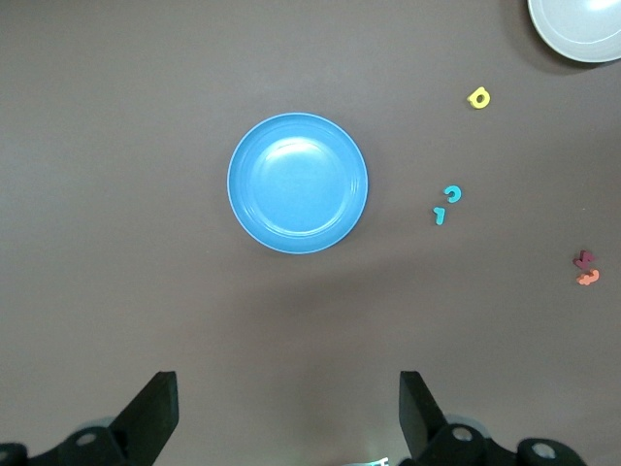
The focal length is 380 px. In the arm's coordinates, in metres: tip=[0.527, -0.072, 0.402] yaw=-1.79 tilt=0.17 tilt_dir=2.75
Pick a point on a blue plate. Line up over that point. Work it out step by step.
Blue plate: pixel (299, 183)
Where the gripper would land: (314, 210)
Gap right in the image ≈ -0.021 m
Gap up in the image ≈ 0.042 m
Image right, in the arm's axes = (cos(yaw), sin(yaw)) = (cos(-1.79), sin(-1.79)) = (-0.217, -0.976)
Image up, in the arm's axes = (-sin(yaw), cos(yaw)) = (0.976, -0.217)
Move = gap right · image right + gap up · image up = -0.021 · (-0.217, -0.976) + 0.042 · (0.976, -0.217) = (0.046, 0.011) m
Goal = tip + move = (0.527, -0.072) + (0.046, 0.011) = (0.573, -0.061) m
Length of the move = √(0.046² + 0.011²) = 0.047 m
Lined up to begin with (within 0.02 m)? 0.047 ≥ 0.02, so no
